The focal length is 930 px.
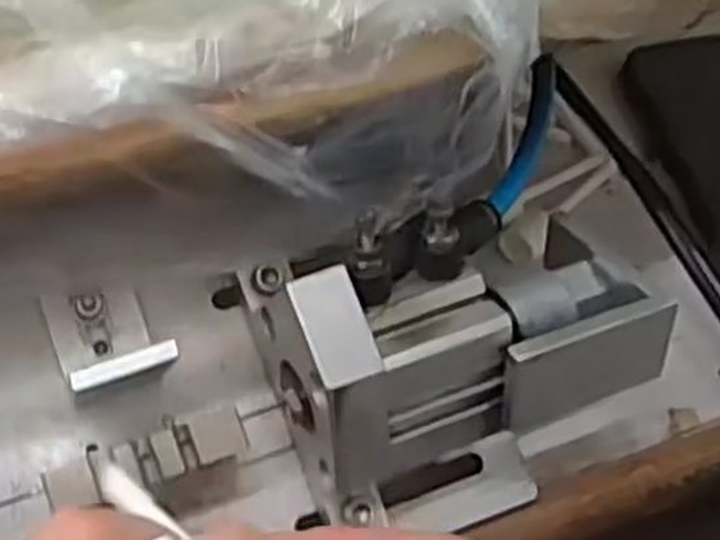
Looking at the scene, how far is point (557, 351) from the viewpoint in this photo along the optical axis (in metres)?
0.325

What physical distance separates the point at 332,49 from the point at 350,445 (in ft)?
0.407

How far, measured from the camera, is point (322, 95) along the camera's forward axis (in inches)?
10.54

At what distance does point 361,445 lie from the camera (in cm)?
30.9

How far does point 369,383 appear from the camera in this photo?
302mm

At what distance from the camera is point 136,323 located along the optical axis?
13.31 inches

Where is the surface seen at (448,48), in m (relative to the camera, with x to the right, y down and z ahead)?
(0.022, -0.063, 0.276)

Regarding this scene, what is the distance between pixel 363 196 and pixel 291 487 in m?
0.116

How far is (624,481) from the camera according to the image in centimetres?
39.3

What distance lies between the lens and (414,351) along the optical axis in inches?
12.13

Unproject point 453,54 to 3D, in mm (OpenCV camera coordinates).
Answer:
(23, -61, 277)

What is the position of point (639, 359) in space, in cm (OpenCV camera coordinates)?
(9.1, 3.1, 34.8)

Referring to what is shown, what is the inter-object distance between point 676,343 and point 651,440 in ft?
0.143

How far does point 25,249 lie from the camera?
1.073ft

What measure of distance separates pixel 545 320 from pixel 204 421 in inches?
4.97

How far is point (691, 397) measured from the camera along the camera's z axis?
431 mm
